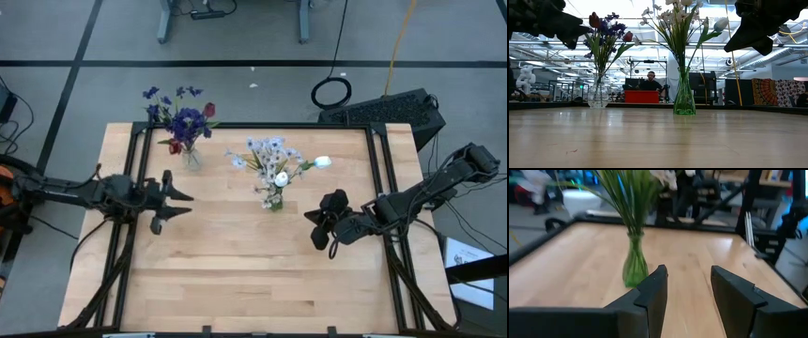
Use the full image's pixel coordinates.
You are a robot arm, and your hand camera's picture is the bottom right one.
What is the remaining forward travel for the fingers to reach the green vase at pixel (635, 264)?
Around 0.249m to go.

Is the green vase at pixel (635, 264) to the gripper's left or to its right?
Should be left.

